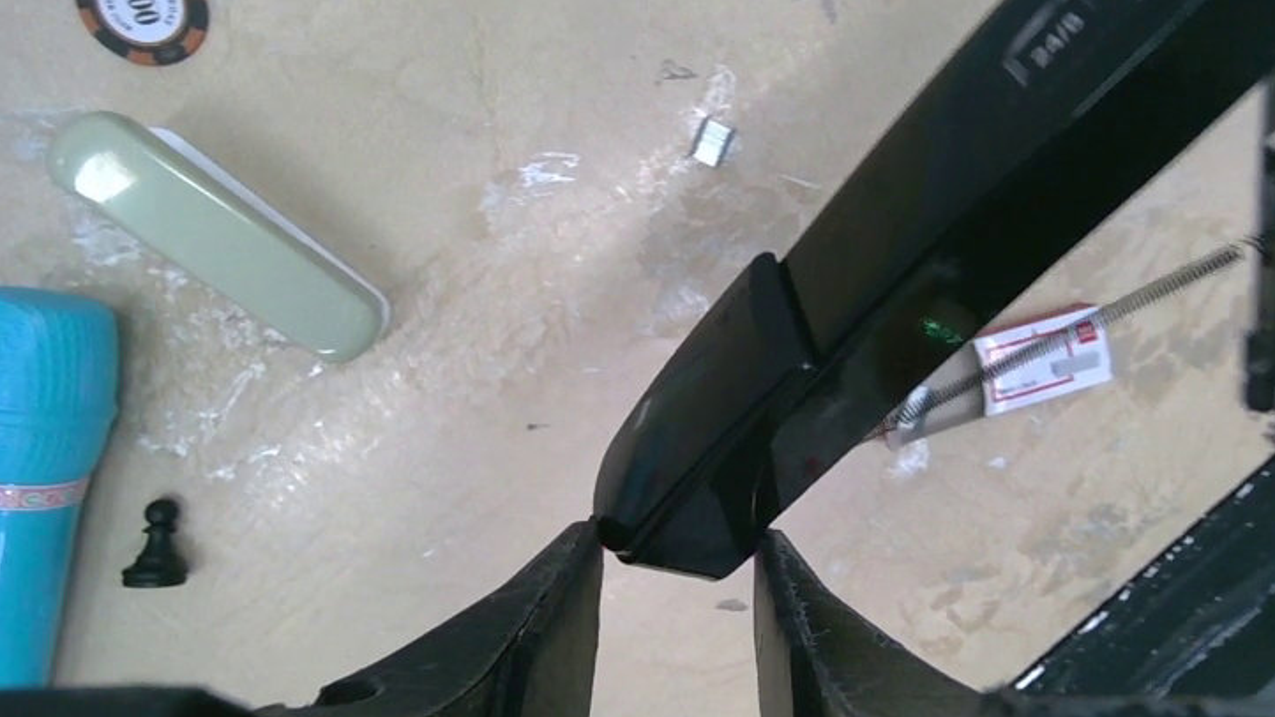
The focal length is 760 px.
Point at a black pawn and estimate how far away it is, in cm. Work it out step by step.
Location: (158, 571)
Edge pixels: (154, 502), (154, 587)
Size in pixels = 587 - 502 = 85 px
Actual size: about 3.2 cm
Distance = focal length * actual size / size in pixels = 760 * 3.2 / 85 = 28.6 cm
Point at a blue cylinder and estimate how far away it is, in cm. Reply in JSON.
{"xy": [37, 336], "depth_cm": 24.3}
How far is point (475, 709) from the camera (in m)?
0.068
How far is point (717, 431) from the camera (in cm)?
11.8
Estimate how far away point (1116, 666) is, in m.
0.416
